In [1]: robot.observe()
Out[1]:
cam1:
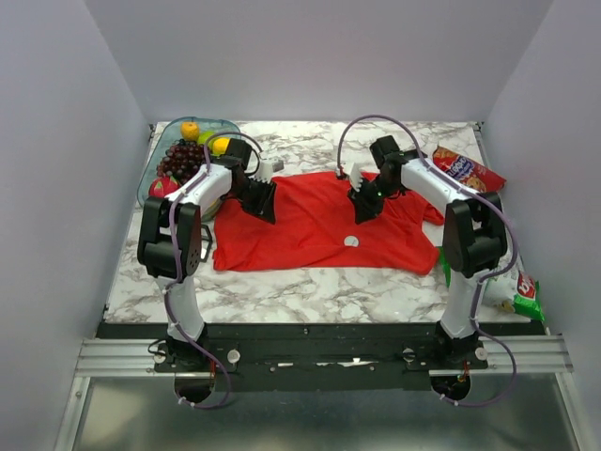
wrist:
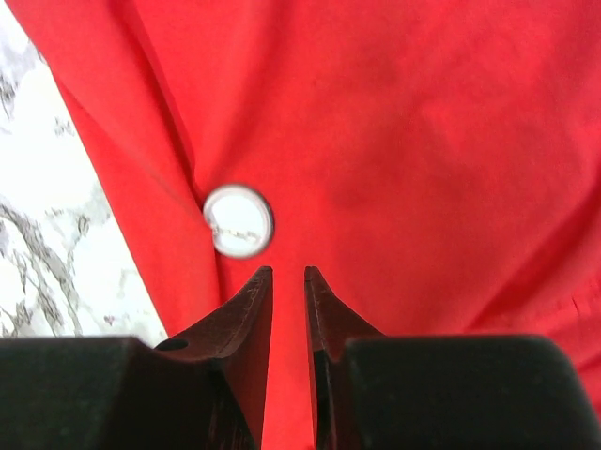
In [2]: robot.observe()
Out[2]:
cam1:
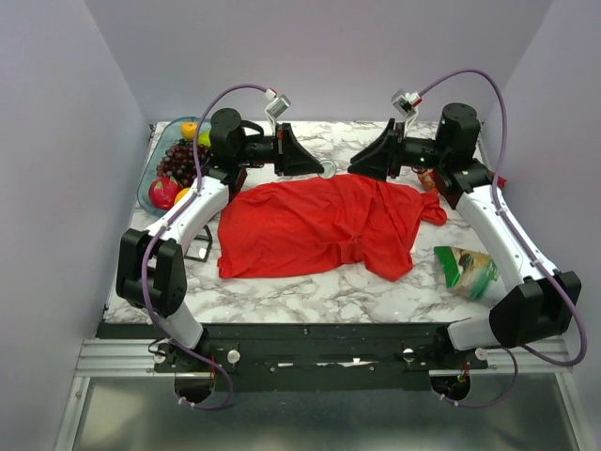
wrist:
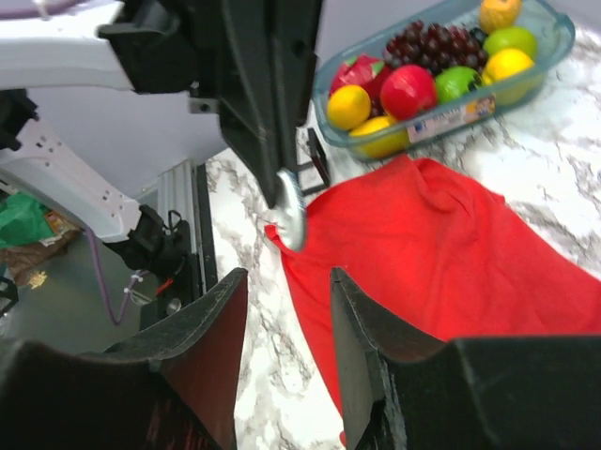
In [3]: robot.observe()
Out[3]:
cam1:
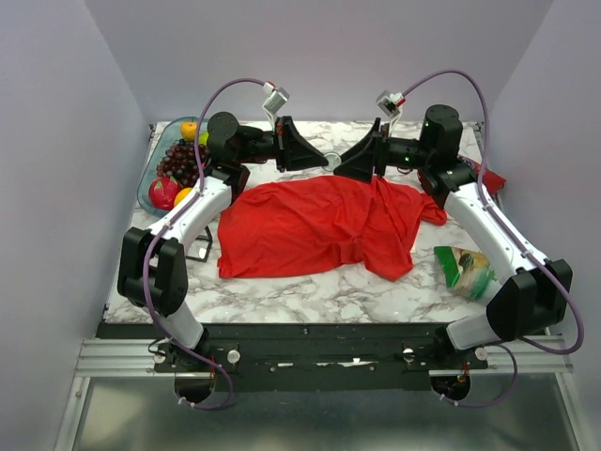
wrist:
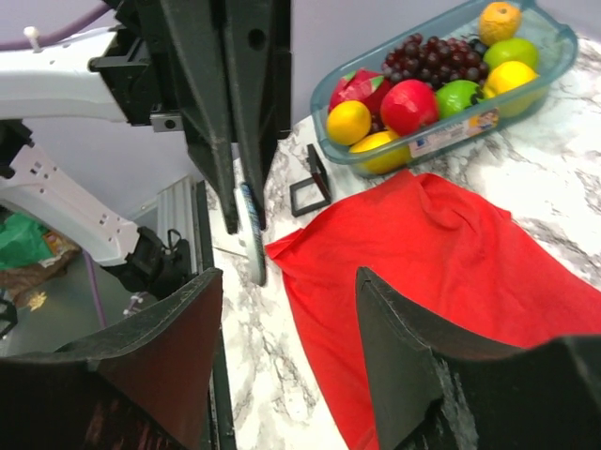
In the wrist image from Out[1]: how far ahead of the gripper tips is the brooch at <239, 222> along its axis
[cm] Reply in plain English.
Estimated 5.4 cm.

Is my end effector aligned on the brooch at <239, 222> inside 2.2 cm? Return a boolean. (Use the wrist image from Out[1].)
false

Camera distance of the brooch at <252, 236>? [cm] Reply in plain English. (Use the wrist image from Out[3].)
The depth is 13.2 cm.

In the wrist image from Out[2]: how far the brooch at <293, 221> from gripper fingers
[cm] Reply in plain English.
My estimate: 3.2 cm.

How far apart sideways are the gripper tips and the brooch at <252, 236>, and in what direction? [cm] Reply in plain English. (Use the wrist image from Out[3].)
1.2 cm to the left, approximately.

